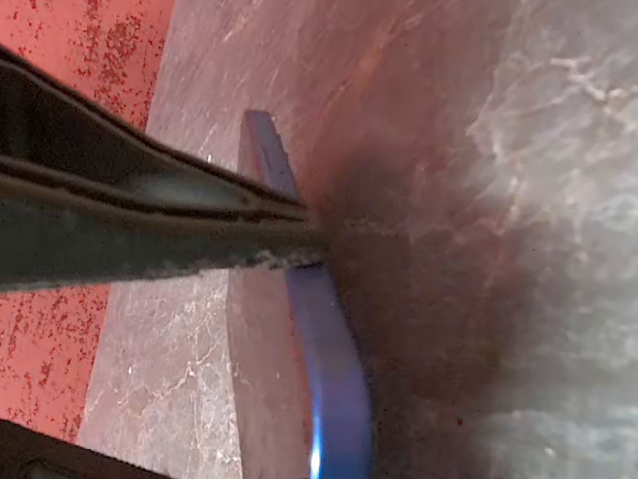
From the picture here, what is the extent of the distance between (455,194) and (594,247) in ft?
0.131

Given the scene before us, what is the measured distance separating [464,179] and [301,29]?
0.133 m

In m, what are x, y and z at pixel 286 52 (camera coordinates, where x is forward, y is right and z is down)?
(0.262, -0.014, -0.064)

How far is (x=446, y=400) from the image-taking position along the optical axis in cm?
12.6

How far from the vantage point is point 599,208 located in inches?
4.20

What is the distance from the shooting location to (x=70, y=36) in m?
0.571

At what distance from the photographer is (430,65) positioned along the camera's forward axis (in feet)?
0.539

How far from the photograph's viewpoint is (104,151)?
125 mm

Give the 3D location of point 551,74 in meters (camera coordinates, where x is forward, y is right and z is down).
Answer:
(0.125, 0.040, -0.026)

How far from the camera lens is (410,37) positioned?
0.579 ft

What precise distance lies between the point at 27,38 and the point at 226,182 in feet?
1.676

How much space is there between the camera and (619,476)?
0.089 m

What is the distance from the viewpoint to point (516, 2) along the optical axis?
14.0 cm

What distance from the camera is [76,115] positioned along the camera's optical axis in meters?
0.124

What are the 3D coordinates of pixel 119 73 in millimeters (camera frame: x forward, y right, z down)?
(589, -176, -132)
